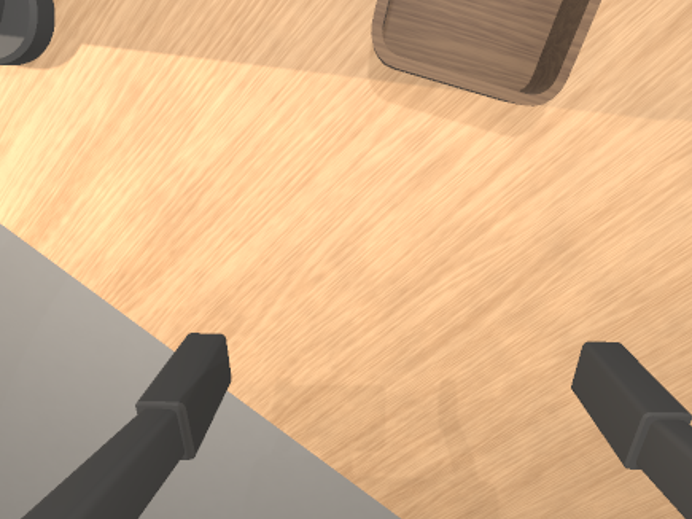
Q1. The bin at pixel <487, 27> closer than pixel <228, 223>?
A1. yes

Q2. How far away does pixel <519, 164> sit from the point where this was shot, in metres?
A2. ~0.328 m

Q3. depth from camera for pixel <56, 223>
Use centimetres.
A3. ~38.1 cm

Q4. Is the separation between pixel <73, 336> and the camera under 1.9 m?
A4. yes

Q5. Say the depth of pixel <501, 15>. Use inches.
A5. ~11.3 in

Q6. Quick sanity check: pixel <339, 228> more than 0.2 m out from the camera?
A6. yes

